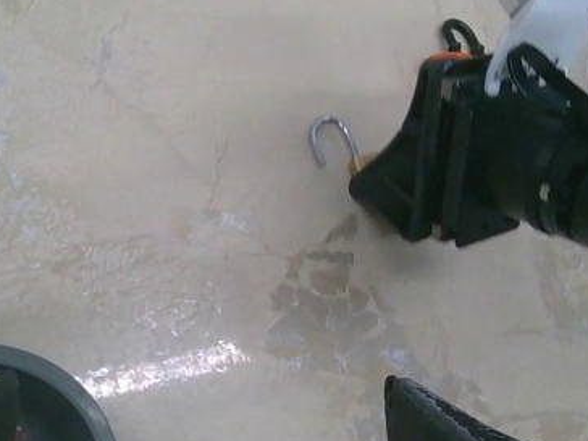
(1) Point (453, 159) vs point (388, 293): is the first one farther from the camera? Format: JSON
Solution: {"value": false}
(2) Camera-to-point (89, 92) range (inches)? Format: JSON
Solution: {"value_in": 15.0}
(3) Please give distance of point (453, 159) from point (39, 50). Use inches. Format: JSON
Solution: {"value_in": 9.8}
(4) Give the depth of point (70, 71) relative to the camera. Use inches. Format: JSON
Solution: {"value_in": 15.0}
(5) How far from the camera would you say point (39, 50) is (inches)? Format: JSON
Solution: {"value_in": 14.8}
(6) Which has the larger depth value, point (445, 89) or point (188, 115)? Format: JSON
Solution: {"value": "point (188, 115)"}
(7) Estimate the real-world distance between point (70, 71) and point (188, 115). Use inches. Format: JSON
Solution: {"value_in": 3.0}
